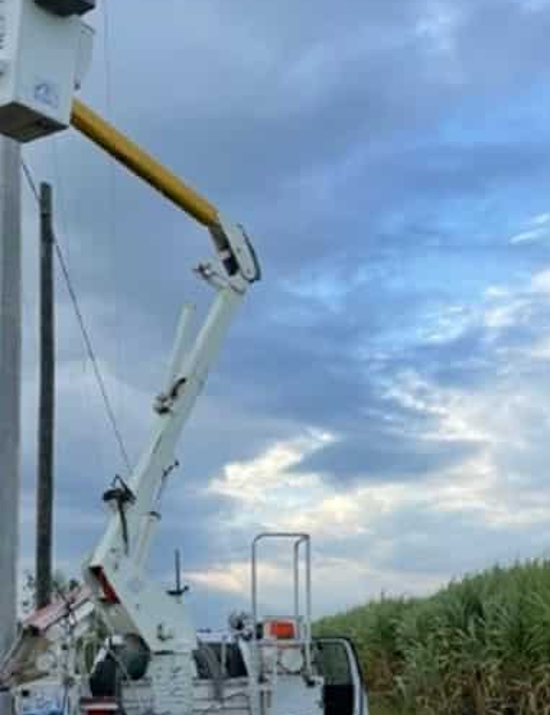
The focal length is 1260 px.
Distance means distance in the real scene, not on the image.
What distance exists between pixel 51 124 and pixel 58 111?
4.1 inches

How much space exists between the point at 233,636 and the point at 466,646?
6112 mm

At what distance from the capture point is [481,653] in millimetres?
16387

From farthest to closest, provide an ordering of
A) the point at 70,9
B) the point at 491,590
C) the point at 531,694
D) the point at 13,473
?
the point at 491,590
the point at 531,694
the point at 13,473
the point at 70,9

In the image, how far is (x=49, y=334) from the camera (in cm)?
1881

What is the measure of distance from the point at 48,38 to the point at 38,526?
37.8 ft

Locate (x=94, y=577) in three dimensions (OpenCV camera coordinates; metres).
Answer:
(-1.38, 1.67, 9.67)

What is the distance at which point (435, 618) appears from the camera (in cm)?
1869

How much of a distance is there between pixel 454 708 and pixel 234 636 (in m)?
6.43

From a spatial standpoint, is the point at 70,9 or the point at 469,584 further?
the point at 469,584

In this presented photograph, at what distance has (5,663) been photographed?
9.40 metres

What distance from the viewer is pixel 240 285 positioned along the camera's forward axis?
10925 millimetres

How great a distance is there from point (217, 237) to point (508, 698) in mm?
7546

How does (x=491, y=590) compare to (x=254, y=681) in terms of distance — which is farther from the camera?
(x=491, y=590)

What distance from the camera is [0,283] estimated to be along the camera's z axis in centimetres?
1109

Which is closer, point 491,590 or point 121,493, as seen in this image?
point 121,493

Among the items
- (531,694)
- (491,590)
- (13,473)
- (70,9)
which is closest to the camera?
(70,9)

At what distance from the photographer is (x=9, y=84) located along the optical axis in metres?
8.30

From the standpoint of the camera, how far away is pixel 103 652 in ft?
33.8

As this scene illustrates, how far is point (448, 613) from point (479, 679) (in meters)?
2.03

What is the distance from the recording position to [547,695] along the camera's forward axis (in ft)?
46.1

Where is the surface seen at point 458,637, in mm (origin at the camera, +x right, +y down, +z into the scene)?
(2461, 3763, 17368)

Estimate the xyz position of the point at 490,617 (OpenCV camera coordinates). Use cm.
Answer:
(275, 332, 1654)
